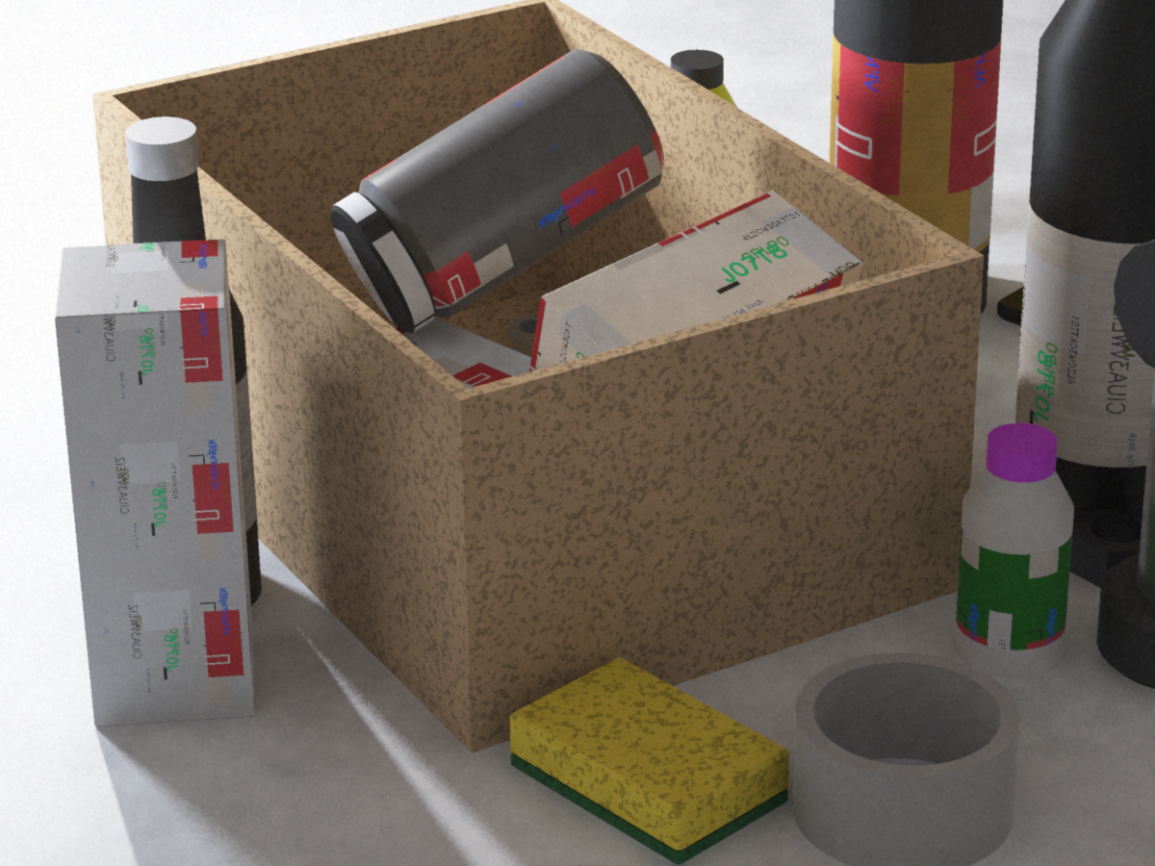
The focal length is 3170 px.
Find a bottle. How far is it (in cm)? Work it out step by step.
Location: (1014, 557)
Opposite edges: (1006, 677), (1023, 424)
Size in the image = sqrt((1023 - 1006)^2 + (677 - 424)^2) = 254 px
True size ≈ 11.4 cm
Distance from the camera = focal length * true size / size in the image = 3170 * 11.4 / 254 = 142.3 cm
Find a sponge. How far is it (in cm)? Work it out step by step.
Location: (650, 759)
Opposite edges: (539, 699), (755, 819)
Size in the image = sqrt((755 - 539)^2 + (819 - 699)^2) = 247 px
True size ≈ 10.7 cm
Distance from the camera = focal length * true size / size in the image = 3170 * 10.7 / 247 = 137.3 cm
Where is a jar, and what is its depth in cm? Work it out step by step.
Location: (500, 190)
Opposite edges: (359, 277), (641, 102)
Size in the image = sqrt((641 - 359)^2 + (277 - 102)^2) = 332 px
True size ≈ 15.5 cm
Distance from the camera = focal length * true size / size in the image = 3170 * 15.5 / 332 = 148.0 cm
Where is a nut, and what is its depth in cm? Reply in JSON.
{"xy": [1104, 542], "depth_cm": 146.3}
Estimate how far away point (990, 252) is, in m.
1.788
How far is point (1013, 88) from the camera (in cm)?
200.2
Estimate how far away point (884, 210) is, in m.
1.434
